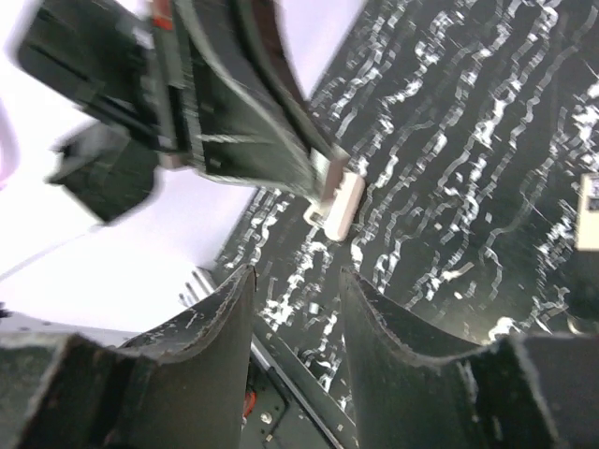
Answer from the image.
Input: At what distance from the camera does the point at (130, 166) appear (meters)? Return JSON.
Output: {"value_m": 0.271}
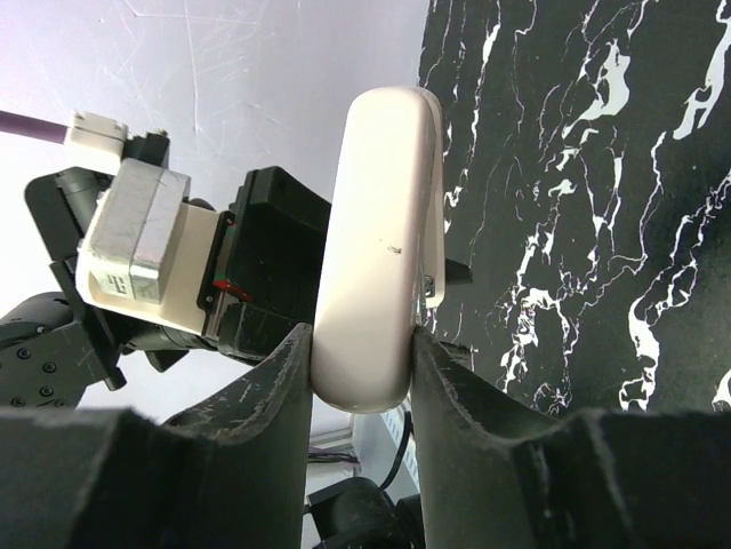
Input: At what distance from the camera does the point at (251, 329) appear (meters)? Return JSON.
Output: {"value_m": 0.186}
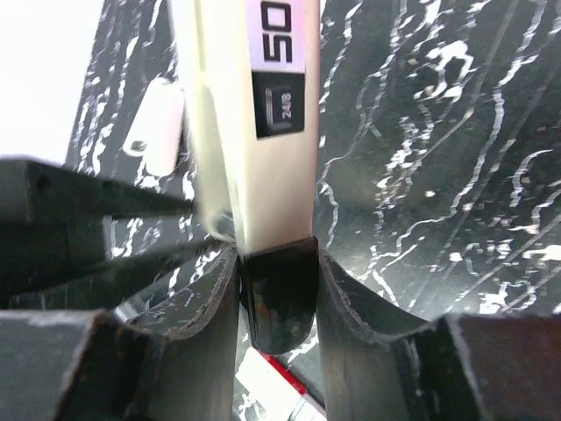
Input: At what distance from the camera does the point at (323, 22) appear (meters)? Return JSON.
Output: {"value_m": 0.305}
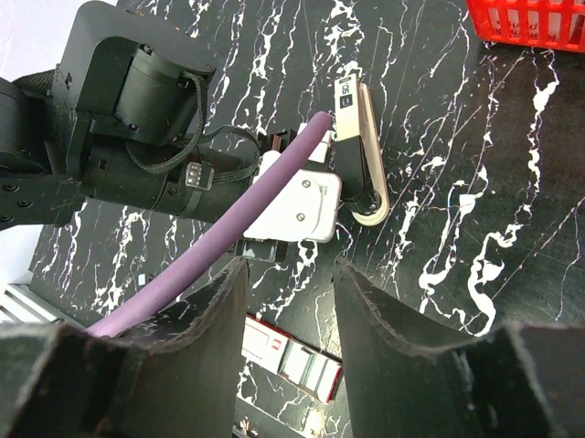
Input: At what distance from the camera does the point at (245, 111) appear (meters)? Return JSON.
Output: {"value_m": 0.464}
